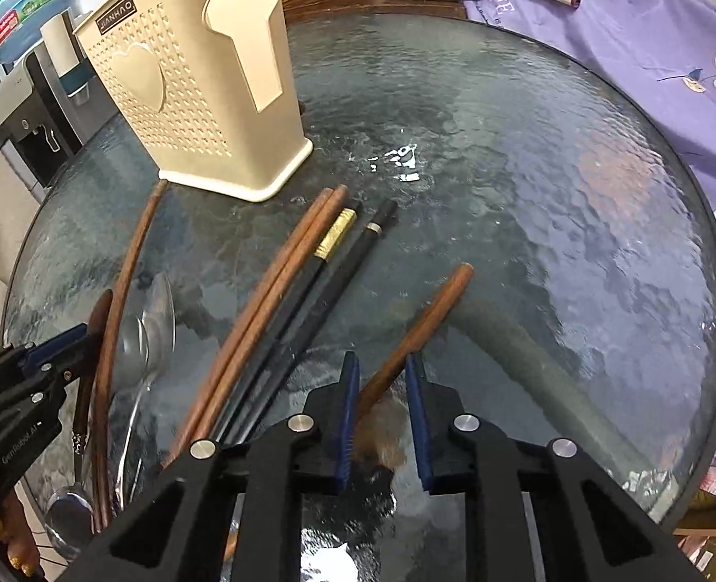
1. Order the spot at pixel (265, 496) and the spot at pixel (325, 337) by distance to the camera: which is closest?
Options: the spot at pixel (325, 337) | the spot at pixel (265, 496)
the spot at pixel (265, 496)
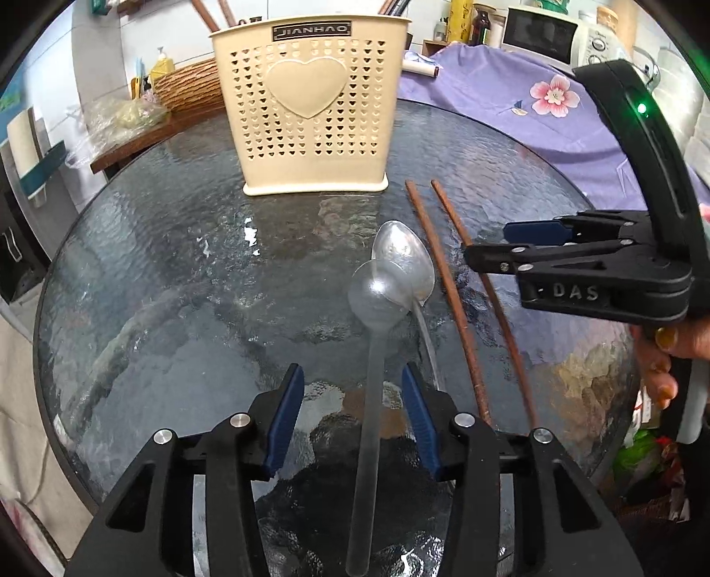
2. Order the spot at pixel (234, 438) and the spot at pixel (263, 255) by distance to the camera: which is closest?
Options: the spot at pixel (263, 255) | the spot at pixel (234, 438)
the spot at pixel (234, 438)
